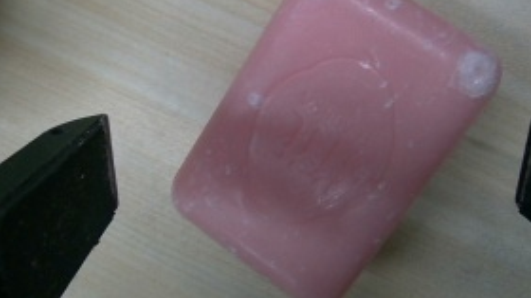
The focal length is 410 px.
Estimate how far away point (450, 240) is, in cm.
11.9
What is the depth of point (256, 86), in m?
0.10
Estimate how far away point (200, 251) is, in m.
0.14
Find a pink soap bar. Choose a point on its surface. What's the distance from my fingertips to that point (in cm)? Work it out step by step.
Where the fingertips would meet: pixel (310, 126), depth: about 11.2 cm
Pink soap bar: pixel (366, 82), depth: about 9.1 cm
Ahead = object depth - fingertip depth = 9.1 - 11.2 = -2.1 cm
Right of the fingertips: about 1.1 cm
Down from the fingertips: about -1.1 cm
Distance = sqrt(ahead^2 + right^2 + down^2) = sqrt((-2.1)^2 + 1.1^2 + (-1.1)^2) = 2.6 cm
